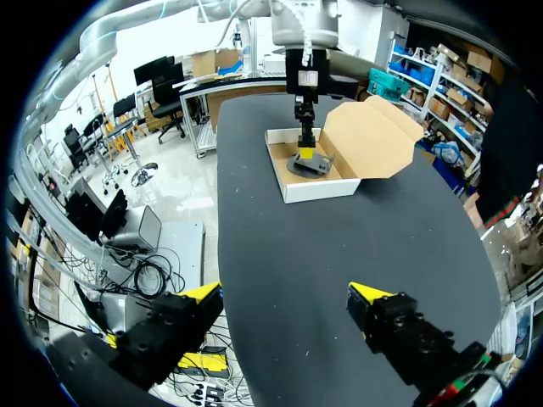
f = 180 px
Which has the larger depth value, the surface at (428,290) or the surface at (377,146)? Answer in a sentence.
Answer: Checking the surface at (428,290) against the surface at (377,146), the farther from the camera turns out to be the surface at (377,146).
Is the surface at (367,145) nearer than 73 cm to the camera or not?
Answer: Yep.
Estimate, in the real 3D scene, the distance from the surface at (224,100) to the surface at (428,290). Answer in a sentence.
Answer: Measured point to point, the surface at (224,100) and the surface at (428,290) are 185.7 cm apart.
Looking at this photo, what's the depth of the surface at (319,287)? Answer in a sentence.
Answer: The surface at (319,287) lies at roughly 23.4 cm from the camera.
